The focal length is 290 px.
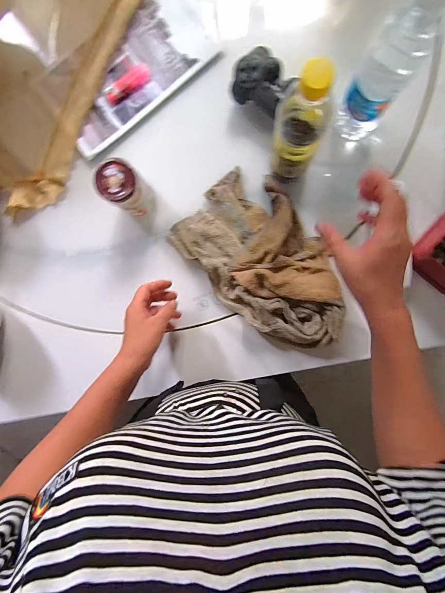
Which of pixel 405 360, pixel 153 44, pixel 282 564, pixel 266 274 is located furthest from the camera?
pixel 153 44

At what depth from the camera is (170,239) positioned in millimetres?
496

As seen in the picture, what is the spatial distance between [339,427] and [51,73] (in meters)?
1.153

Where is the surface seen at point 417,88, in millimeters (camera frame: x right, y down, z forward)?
(308, -327, 461)

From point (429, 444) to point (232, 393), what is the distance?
0.213 metres

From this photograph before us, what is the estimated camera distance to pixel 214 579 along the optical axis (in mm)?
151

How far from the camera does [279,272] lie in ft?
1.445

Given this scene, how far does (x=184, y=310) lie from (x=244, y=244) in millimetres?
151

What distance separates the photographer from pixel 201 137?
52.3cm

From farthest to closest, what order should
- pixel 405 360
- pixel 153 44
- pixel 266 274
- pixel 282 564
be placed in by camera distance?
pixel 153 44 > pixel 266 274 > pixel 405 360 > pixel 282 564

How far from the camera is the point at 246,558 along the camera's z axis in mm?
160

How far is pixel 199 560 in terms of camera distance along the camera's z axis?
15.8cm

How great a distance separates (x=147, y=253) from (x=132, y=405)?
248 millimetres

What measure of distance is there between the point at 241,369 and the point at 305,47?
535 mm

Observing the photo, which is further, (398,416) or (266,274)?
(266,274)

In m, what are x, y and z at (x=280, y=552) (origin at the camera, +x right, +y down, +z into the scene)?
(0.033, 0.144, 0.164)

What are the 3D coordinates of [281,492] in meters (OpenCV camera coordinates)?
(0.039, 0.129, 0.192)

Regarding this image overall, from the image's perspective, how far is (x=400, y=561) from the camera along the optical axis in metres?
0.180

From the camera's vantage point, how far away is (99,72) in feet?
1.612

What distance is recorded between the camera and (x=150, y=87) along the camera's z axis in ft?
1.608

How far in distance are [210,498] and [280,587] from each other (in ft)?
0.184

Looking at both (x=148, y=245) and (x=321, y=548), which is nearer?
(x=321, y=548)
